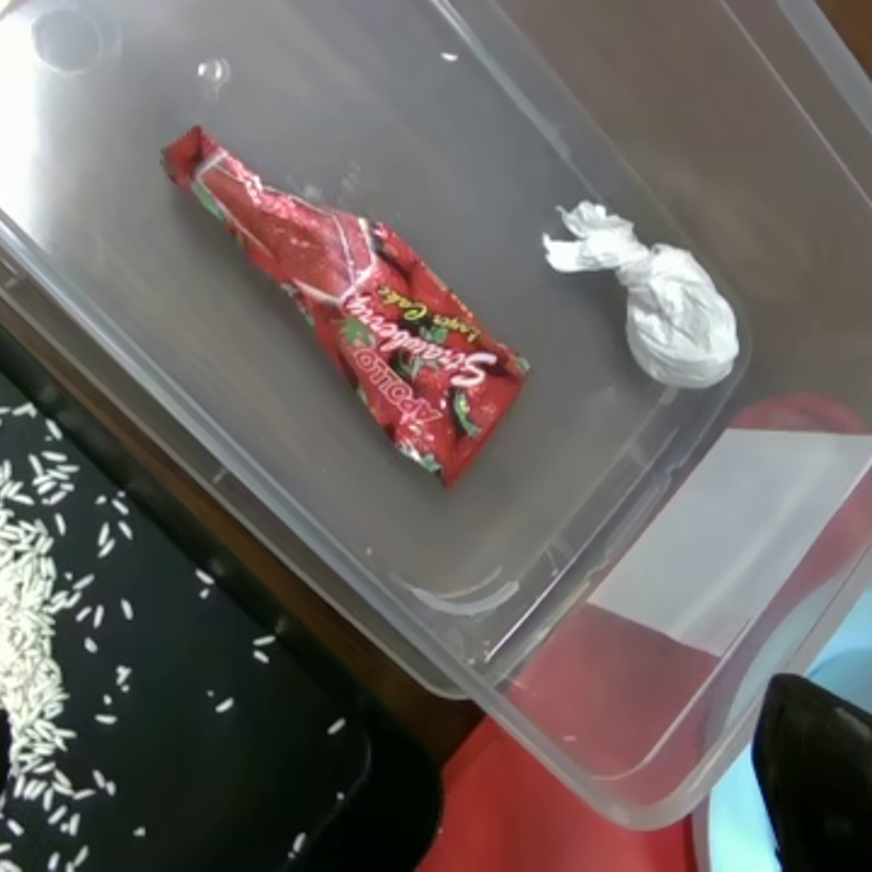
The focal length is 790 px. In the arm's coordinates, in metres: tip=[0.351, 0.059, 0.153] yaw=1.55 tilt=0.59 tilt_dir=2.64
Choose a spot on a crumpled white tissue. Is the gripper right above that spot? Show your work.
Crumpled white tissue: at (657, 306)
Where the gripper would land: (227, 575)
Offset right in the image ≈ 0.140 m
Offset up in the image ≈ 0.090 m
Image right, in the arm's axes = (cos(yaw), sin(yaw)) = (cos(1.55), sin(1.55)) = (0.021, 1.000)
Image up, in the arm's axes = (-sin(yaw), cos(yaw)) = (-1.000, 0.021)
Move = offset right × image right + offset up × image up = 0.140 × (0.021, 1.000) + 0.090 × (-1.000, 0.021) = (-0.087, 0.142) m
Target = tip + move = (0.351, 0.059) + (-0.087, 0.142) = (0.264, 0.201) m
Length of the move = √((-0.087)² + 0.142²) = 0.167 m
Lined up (within 0.02 m)? 0.167 ≥ 0.02, so no
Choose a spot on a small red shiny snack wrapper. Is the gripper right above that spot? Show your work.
Small red shiny snack wrapper: at (342, 306)
Where the gripper would land: (227, 575)
Offset right in the image ≈ 0.034 m
Offset up in the image ≈ 0.086 m
Image right, in the arm's axes = (cos(yaw), sin(yaw)) = (cos(1.55), sin(1.55)) = (0.021, 1.000)
Image up, in the arm's axes = (-sin(yaw), cos(yaw)) = (-1.000, 0.021)
Move = offset right × image right + offset up × image up = 0.034 × (0.021, 1.000) + 0.086 × (-1.000, 0.021) = (-0.085, 0.036) m
Target = tip + move = (0.351, 0.059) + (-0.085, 0.036) = (0.266, 0.095) m
Length of the move = √((-0.085)² + 0.036²) = 0.092 m
Lined up (within 0.02 m)? 0.092 ≥ 0.02, so no
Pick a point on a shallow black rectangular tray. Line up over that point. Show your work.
Shallow black rectangular tray: at (308, 776)
Where the gripper would land: (227, 575)
Offset right in the image ≈ 0.027 m
Offset up in the image ≈ -0.065 m
Image right, in the arm's axes = (cos(yaw), sin(yaw)) = (cos(1.55), sin(1.55)) = (0.021, 1.000)
Image up, in the arm's axes = (-sin(yaw), cos(yaw)) = (-1.000, 0.021)
Move = offset right × image right + offset up × image up = 0.027 × (0.021, 1.000) + (-0.065) × (-1.000, 0.021) = (0.066, 0.026) m
Target = tip + move = (0.351, 0.059) + (0.066, 0.026) = (0.417, 0.085) m
Length of the move = √(0.066² + 0.026²) = 0.071 m
Lined up already (within 0.02 m)? 0.071 ≥ 0.02, so no
